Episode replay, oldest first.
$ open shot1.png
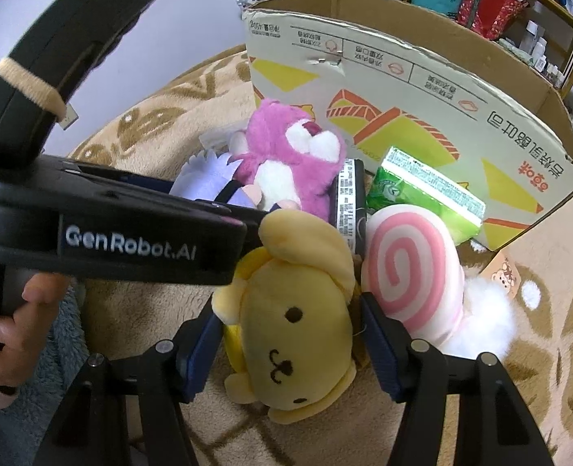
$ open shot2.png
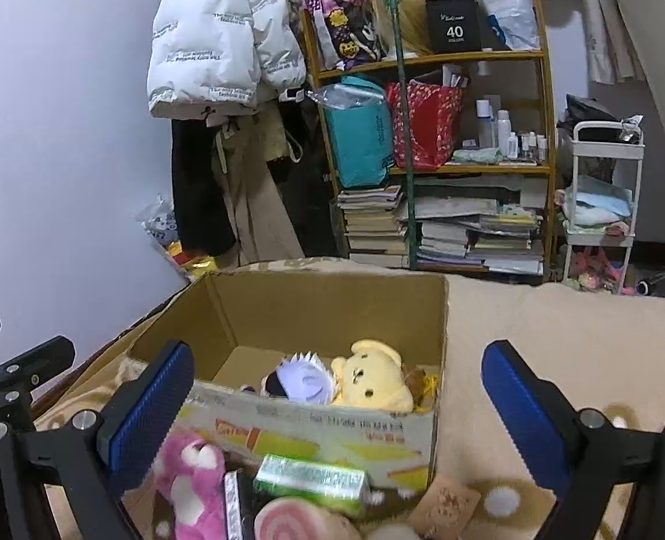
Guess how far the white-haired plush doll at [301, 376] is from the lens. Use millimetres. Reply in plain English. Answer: Depth: 296 mm.
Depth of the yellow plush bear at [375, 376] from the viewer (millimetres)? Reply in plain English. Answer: The depth is 289 mm.
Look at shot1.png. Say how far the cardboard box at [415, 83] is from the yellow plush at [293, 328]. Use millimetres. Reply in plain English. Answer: Straight line: 132 mm.
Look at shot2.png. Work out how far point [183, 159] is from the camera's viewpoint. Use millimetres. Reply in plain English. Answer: Roughly 1010 mm.
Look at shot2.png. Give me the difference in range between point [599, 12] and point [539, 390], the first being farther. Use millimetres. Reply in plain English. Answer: I'd say 550 mm.
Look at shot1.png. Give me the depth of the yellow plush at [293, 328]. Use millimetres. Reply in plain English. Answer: About 90 mm from the camera.
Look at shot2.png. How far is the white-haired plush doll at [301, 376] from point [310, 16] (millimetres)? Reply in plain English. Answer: About 1011 mm.
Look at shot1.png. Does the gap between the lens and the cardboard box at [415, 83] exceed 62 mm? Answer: Yes.
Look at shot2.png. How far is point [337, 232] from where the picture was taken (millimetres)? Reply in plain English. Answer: Estimated at 1224 mm.
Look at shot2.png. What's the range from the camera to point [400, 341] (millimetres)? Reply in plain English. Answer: About 336 mm.
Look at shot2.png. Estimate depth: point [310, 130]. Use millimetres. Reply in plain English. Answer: Maybe 1219 mm.
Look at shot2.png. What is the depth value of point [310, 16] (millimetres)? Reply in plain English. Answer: About 868 mm.
